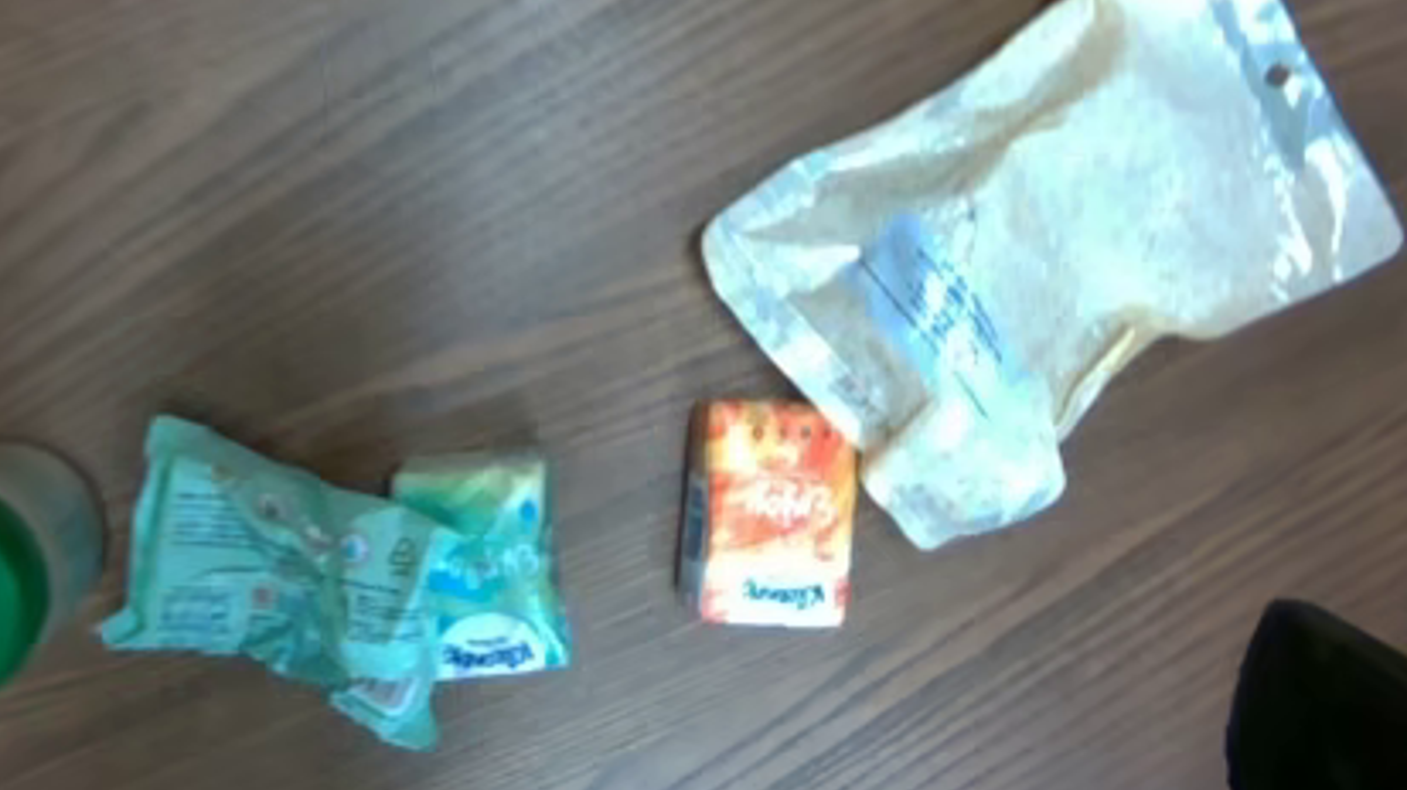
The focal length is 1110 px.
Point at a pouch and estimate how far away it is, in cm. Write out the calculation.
Pixel: (1050, 246)
Edge pixels: (818, 405), (1305, 50)
Size in the image = √((1305 − 818)² + (405 − 50)²) = 603 px
Physical size ≈ 22.0 cm
Distance = focal length × physical size / size in the image = 1110 × 22.0 / 603 = 40.5 cm
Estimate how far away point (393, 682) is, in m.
0.35
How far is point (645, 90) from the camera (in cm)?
39.7
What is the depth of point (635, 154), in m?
0.40
